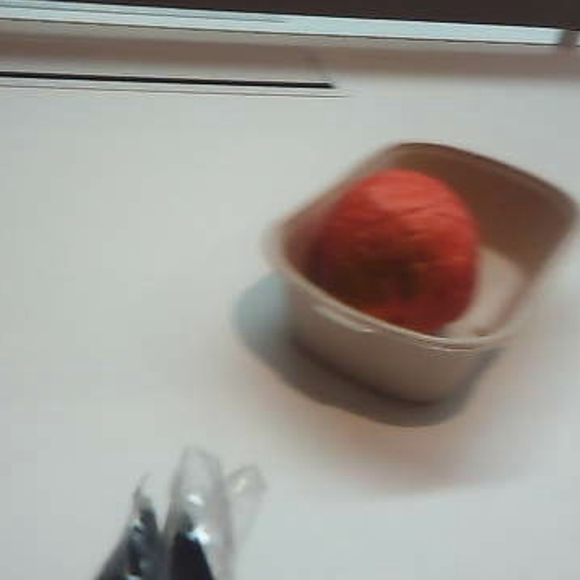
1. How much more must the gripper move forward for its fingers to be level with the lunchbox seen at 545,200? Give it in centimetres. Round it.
30 centimetres.
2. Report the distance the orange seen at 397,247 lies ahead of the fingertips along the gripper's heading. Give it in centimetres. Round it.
21 centimetres.
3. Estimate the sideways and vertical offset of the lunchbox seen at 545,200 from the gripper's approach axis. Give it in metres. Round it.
0.18 metres to the right, 0.10 metres down.
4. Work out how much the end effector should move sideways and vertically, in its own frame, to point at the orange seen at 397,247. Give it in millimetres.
77 millimetres to the right, 73 millimetres down.
